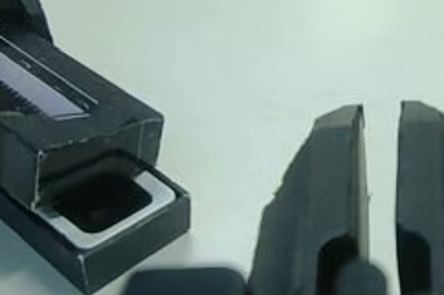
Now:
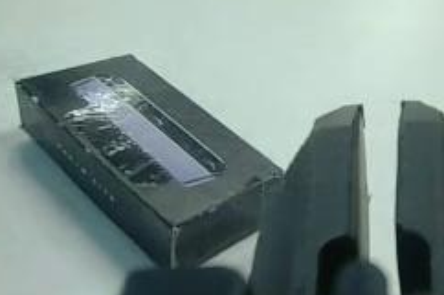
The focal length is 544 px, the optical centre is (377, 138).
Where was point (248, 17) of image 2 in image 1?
[190, 17]
